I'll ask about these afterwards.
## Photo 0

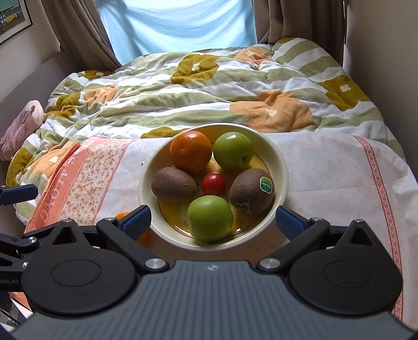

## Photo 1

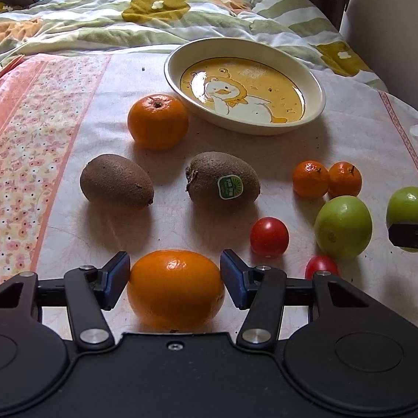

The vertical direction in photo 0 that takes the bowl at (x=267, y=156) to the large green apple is down.
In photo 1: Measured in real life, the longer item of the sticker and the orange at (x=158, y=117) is the orange.
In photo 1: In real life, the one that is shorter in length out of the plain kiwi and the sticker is the sticker.
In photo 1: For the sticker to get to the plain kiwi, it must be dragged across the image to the left.
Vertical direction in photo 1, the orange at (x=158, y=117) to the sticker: down.
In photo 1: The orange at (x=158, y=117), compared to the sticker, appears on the left side in the image.
